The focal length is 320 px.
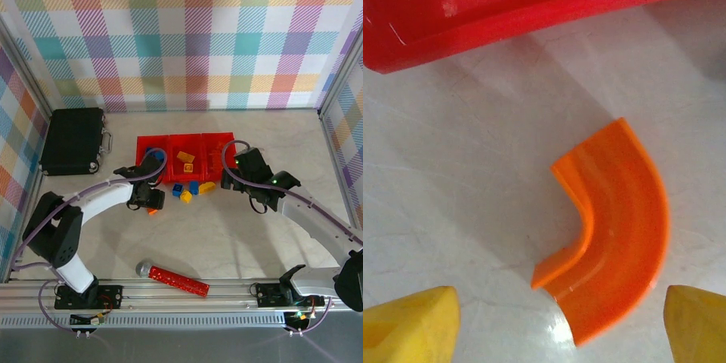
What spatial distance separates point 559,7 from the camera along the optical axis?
0.091m

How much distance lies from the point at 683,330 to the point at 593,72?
95 millimetres

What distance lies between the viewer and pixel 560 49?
0.405 feet

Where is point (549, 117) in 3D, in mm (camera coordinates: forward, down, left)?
(127, -26, -2)

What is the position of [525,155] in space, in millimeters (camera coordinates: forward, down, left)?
(130, -11, 8)

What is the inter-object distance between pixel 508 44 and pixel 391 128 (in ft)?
0.195

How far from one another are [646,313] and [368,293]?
0.410ft

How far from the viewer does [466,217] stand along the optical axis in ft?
0.445

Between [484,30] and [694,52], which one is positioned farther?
[694,52]

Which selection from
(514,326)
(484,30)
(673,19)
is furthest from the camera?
(514,326)

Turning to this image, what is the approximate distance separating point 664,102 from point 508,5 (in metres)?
0.070

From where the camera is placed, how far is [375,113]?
0.133 m

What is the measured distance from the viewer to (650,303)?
0.443ft

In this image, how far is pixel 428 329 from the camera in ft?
0.241

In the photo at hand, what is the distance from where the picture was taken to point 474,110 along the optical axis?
0.129 meters

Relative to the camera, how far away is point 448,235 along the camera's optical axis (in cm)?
13.7

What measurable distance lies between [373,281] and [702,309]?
0.444 feet

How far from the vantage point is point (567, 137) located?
0.128 metres

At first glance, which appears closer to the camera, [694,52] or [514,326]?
[694,52]

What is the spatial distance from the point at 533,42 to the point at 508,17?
32mm

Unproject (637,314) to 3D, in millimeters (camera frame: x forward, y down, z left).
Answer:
(136, 59, -41)

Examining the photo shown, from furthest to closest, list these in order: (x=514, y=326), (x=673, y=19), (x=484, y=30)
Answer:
(x=514, y=326)
(x=673, y=19)
(x=484, y=30)
